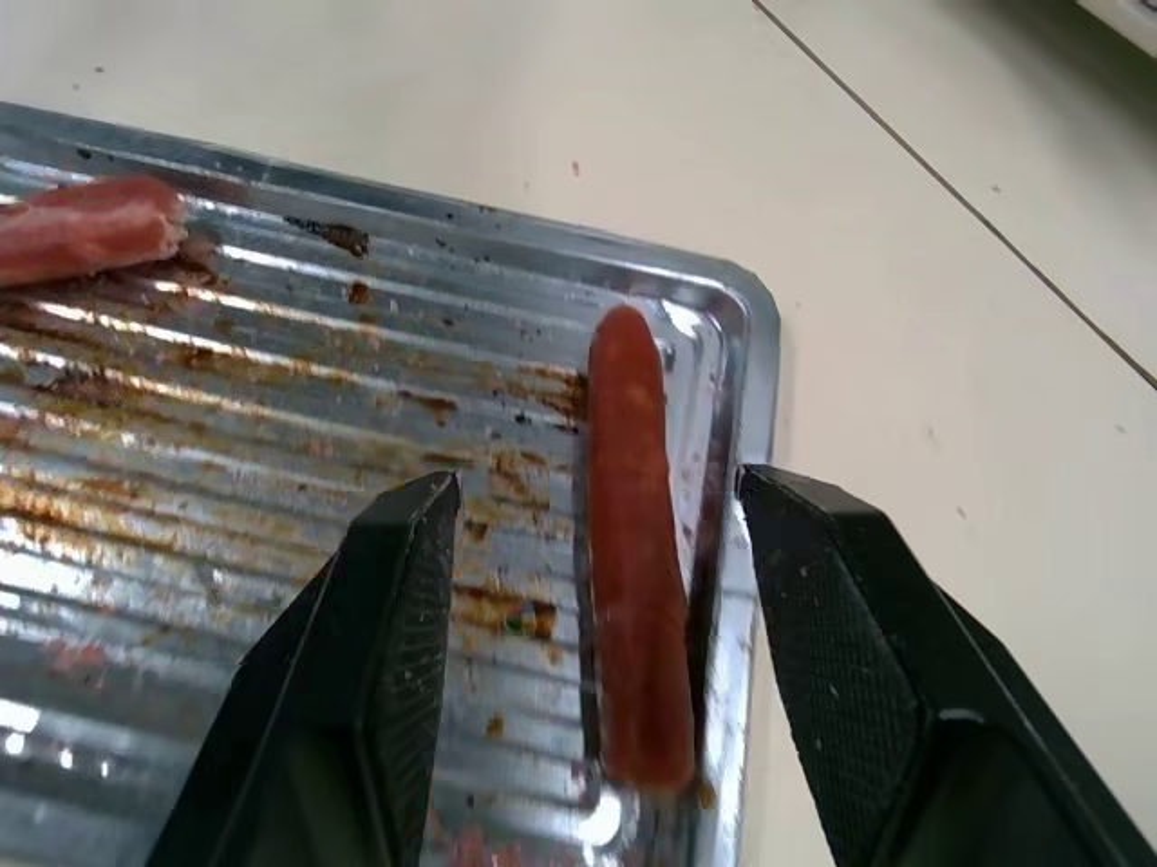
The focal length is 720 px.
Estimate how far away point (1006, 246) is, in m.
0.20
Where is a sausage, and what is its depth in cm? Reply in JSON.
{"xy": [640, 600], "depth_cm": 12.8}
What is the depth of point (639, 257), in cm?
16.8
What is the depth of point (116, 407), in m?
0.14
